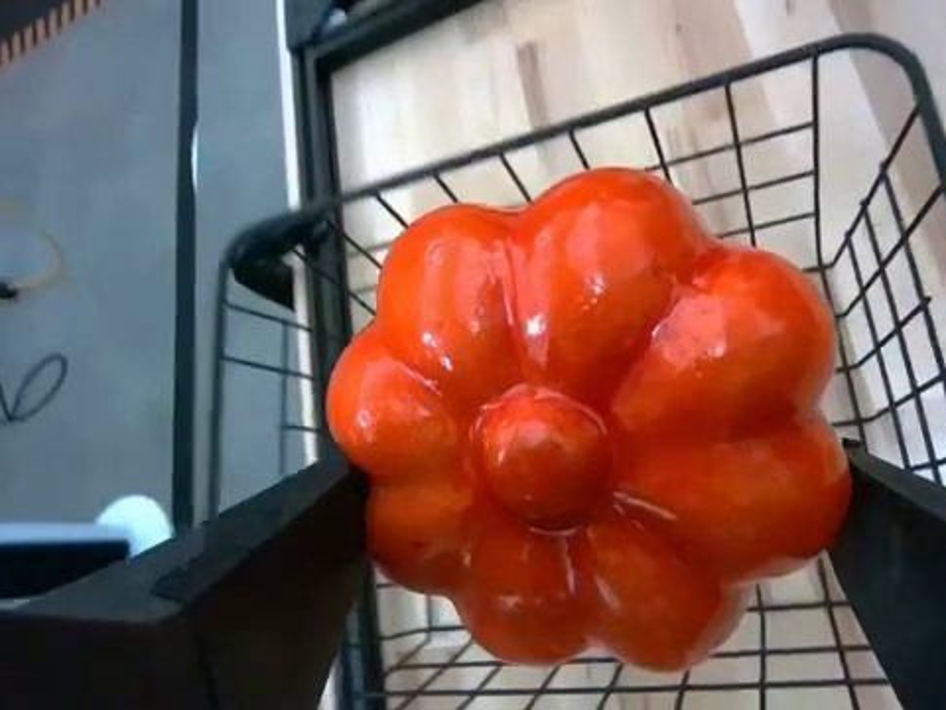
1. camera view, up or down, to get the fingers pointed at the ribbed red tomato seen at (x=584, y=405)
Answer in a sentence.
I'd say up.
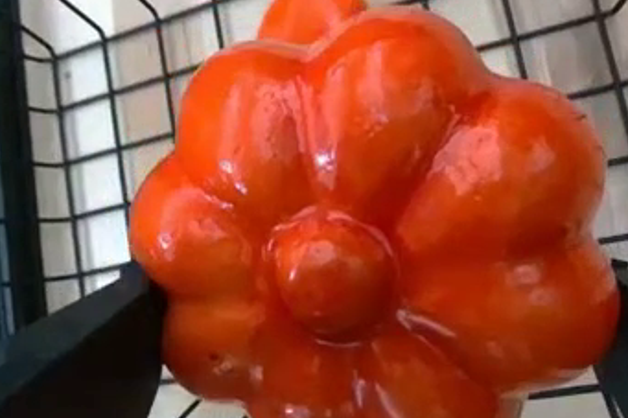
2. camera view, up or down, to get the fingers pointed at the red-orange pepper
Answer in a sentence.
I'd say up.
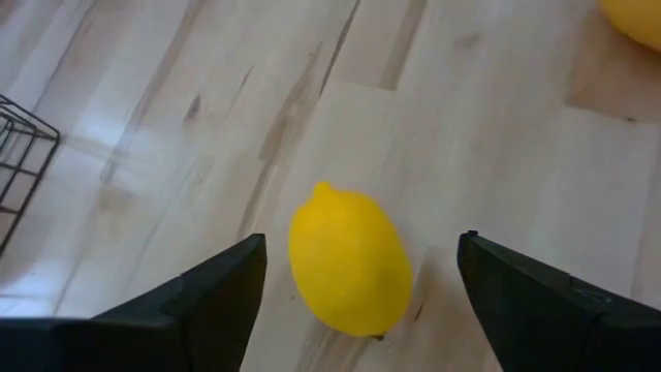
3. camera view, up or down, to get the fingers pointed at the lemon
Answer in a sentence.
I'd say down.
